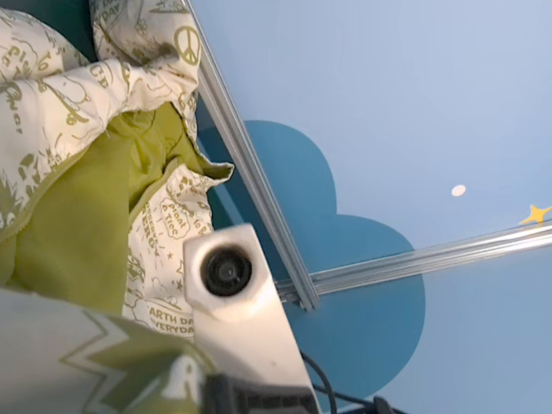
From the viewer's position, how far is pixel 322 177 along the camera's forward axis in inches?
31.01

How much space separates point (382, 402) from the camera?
0.547ft

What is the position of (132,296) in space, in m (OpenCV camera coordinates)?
(-0.126, 0.076, 0.407)

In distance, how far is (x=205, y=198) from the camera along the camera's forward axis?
0.62m

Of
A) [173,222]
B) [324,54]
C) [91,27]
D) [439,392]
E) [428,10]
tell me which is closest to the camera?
[91,27]

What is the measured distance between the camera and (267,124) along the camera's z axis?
707 mm

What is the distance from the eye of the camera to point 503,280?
85.5 centimetres

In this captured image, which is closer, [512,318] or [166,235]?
[166,235]

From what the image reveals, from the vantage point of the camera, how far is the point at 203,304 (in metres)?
0.18

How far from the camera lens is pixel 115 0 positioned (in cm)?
46.4

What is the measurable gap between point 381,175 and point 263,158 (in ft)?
0.66

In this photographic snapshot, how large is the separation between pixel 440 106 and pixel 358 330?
42.4cm

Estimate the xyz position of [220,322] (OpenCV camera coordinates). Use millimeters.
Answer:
(-22, 44, 181)

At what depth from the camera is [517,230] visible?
87.3cm

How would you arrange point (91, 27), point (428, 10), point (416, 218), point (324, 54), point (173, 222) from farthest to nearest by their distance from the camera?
point (416, 218) > point (324, 54) > point (428, 10) > point (173, 222) > point (91, 27)

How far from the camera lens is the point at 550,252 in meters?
0.85

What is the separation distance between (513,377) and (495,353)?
0.153 ft

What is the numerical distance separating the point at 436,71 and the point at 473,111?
9.5 centimetres

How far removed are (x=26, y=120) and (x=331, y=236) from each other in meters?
0.67

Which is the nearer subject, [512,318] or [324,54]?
[324,54]

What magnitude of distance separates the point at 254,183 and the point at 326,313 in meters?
0.35

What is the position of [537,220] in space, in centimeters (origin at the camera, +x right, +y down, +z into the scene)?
(49.6, 2.8, 86.4)

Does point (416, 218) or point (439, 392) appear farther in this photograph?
point (416, 218)
